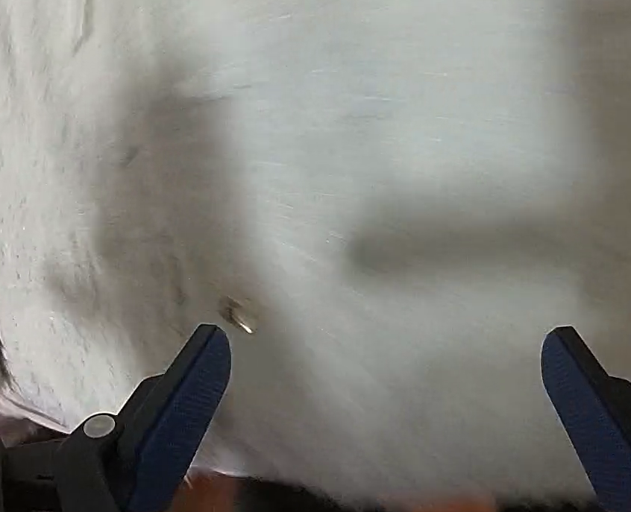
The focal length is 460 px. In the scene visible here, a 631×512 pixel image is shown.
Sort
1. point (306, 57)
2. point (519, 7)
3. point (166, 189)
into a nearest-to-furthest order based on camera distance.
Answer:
point (519, 7)
point (306, 57)
point (166, 189)

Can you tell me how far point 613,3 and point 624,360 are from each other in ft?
0.372

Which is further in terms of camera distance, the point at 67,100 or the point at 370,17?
the point at 67,100

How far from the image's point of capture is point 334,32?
0.128m

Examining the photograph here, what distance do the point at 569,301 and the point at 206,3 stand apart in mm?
159

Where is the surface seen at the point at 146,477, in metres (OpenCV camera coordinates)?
(-0.032, 0.040, 0.072)

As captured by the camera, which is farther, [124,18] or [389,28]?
[124,18]

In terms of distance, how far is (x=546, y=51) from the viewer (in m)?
0.104

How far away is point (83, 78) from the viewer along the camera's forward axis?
181mm

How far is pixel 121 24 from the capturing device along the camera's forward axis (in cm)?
16.1

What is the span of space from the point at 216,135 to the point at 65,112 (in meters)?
0.097

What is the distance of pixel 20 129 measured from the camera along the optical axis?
21.7cm

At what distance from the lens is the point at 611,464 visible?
6.5 centimetres

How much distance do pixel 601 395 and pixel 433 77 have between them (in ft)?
0.312

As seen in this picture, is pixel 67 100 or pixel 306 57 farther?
pixel 67 100

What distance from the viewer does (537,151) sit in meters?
0.115

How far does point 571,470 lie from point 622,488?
0.111m

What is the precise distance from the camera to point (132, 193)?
7.50 inches

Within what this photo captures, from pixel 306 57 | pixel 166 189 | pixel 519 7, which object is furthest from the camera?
pixel 166 189

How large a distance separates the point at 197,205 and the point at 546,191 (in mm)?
127

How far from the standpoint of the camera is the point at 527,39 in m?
0.105

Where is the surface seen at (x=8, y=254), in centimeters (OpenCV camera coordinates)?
(-20.8, 0.5, 25.8)

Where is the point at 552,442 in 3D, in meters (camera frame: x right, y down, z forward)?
(0.087, 0.074, 0.148)
